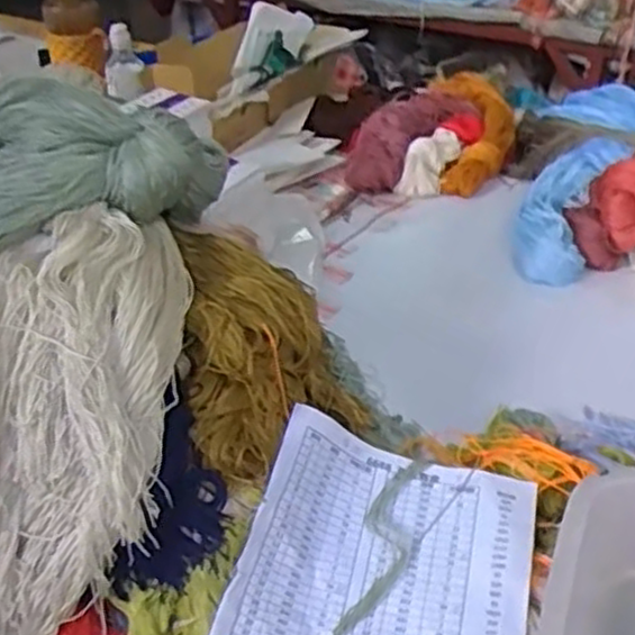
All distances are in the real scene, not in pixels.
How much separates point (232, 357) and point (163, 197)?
0.415ft

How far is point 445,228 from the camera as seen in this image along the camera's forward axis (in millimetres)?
1121

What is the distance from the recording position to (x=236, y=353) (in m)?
0.550

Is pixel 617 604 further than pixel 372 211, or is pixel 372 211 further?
pixel 372 211

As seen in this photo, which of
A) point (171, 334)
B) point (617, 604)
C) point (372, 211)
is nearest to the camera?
point (617, 604)

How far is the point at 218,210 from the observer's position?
3.247 feet

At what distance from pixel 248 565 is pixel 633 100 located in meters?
0.993

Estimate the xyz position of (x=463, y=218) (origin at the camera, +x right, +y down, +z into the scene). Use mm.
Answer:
(199, -129, 1146)

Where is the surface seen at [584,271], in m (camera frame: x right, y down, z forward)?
(0.323, -0.051, 1.005)

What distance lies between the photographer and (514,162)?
128.2 centimetres

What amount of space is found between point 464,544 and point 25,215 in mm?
377

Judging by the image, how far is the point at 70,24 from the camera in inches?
53.59

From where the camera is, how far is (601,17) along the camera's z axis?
7.560ft

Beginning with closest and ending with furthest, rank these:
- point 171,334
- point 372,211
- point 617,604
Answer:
point 617,604, point 171,334, point 372,211

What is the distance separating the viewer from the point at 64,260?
1.744ft

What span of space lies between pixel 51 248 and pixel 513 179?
33.75 inches

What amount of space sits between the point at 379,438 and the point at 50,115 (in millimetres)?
364

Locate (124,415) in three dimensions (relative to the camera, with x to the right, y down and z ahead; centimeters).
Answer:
(-12.2, 6.3, 50.4)

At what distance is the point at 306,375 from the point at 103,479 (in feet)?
0.594

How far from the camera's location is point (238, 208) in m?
1.033

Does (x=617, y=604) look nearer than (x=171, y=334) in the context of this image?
Yes

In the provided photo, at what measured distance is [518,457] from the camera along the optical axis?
0.634 m
